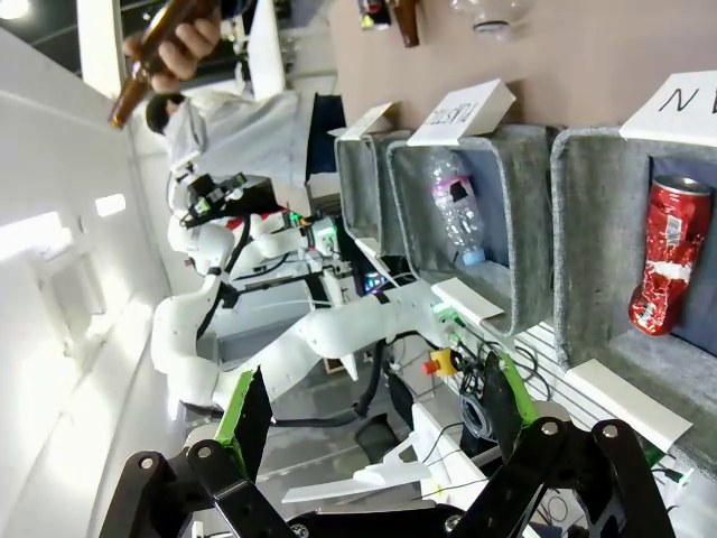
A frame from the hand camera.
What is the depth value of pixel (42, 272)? 2.11 meters from the camera.
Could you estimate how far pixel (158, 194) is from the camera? About 5.07 meters.
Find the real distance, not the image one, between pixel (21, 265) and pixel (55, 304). Close to 0.41 meters.
